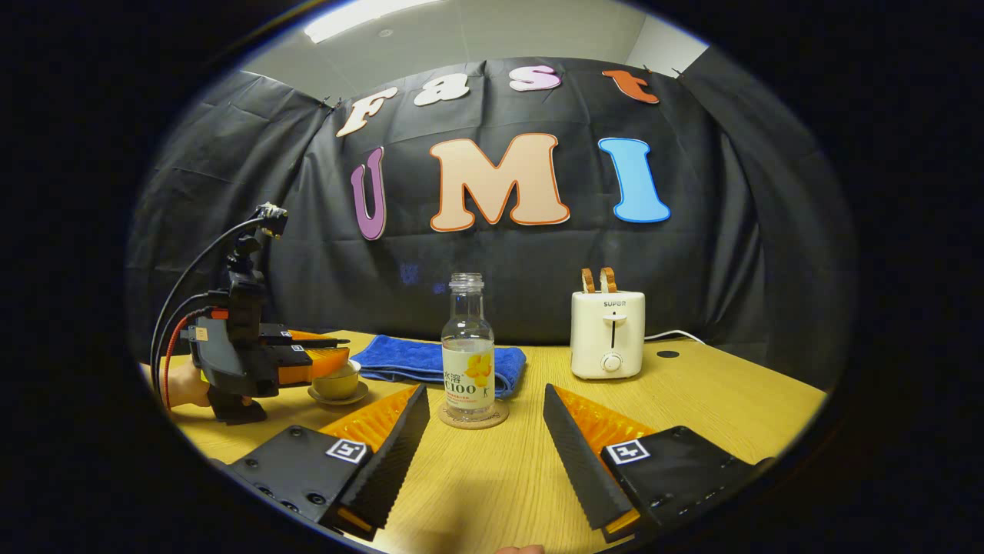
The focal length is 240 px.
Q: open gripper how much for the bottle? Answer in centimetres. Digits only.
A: 5.7
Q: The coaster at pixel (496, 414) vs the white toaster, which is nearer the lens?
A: coaster
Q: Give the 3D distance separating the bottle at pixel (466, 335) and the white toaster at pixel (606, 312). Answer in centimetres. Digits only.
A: 22.9
